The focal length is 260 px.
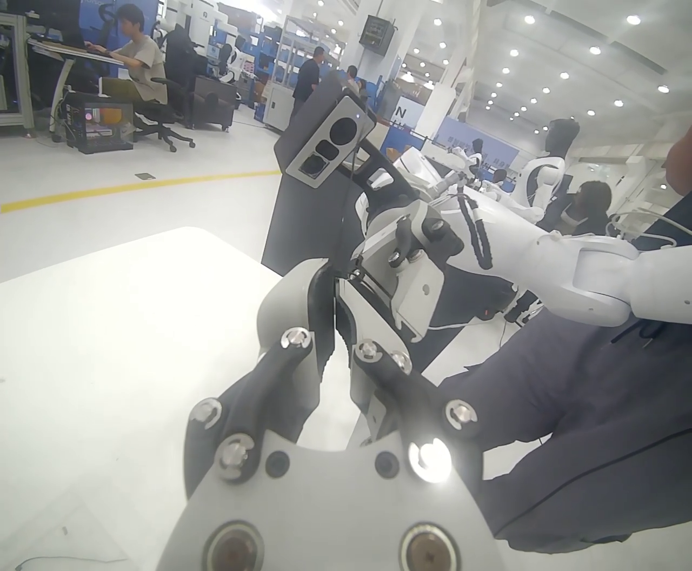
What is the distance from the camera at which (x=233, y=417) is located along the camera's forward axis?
0.069 m

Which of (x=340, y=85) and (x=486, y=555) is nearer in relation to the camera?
(x=486, y=555)

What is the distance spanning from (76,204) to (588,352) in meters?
2.519

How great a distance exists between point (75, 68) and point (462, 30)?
22.155 ft

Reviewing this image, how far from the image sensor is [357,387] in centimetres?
8.9

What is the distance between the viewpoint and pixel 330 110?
6.00 inches

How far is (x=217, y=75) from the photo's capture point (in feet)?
12.605

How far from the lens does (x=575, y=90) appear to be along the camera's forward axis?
4613 millimetres

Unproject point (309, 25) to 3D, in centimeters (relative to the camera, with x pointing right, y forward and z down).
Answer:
(-52.5, 477.8, -513.4)

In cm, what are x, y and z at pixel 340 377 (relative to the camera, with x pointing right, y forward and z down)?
(0.9, 48.3, 17.0)

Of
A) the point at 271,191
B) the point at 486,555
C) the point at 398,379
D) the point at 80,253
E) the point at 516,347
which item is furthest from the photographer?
the point at 271,191

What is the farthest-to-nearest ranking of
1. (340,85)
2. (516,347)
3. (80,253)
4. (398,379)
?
(80,253), (516,347), (340,85), (398,379)

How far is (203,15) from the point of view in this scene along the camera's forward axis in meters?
3.228

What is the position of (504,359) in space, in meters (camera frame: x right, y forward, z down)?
(0.429, 0.643, 0.186)

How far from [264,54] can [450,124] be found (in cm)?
412.2

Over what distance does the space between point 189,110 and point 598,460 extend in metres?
4.653

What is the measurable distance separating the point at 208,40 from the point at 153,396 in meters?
5.059

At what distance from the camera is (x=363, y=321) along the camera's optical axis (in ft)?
0.337

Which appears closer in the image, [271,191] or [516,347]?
[516,347]

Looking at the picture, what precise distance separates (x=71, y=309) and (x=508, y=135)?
770.2 cm

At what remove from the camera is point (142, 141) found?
2.692 m

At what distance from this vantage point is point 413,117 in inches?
228.54
